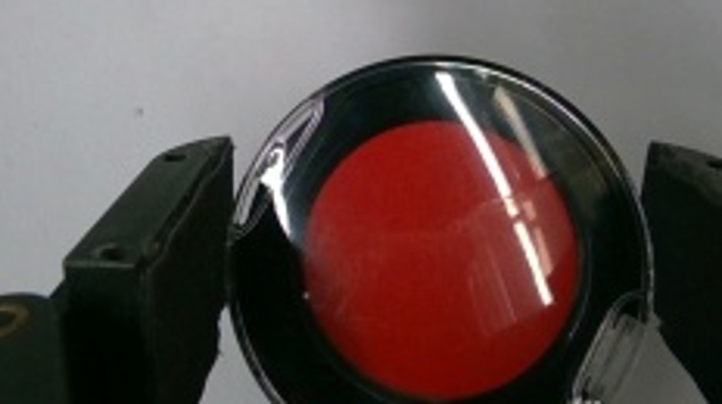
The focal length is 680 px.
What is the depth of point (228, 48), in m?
0.147
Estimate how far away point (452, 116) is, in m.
0.086
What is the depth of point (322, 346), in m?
0.080
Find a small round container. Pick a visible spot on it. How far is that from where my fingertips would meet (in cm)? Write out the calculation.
Where the fingertips would meet: at (422, 172), depth ~ 11.2 cm
Small round container: at (440, 250), depth ~ 8.3 cm
Ahead = object depth - fingertip depth = 8.3 - 11.2 = -2.9 cm
Right of the fingertips ~ 0.0 cm
Down from the fingertips ~ 0.8 cm
Straight-line distance = sqrt(ahead**2 + right**2 + down**2) = sqrt((-2.9)**2 + 0.0**2 + 0.8**2) = 3.0 cm
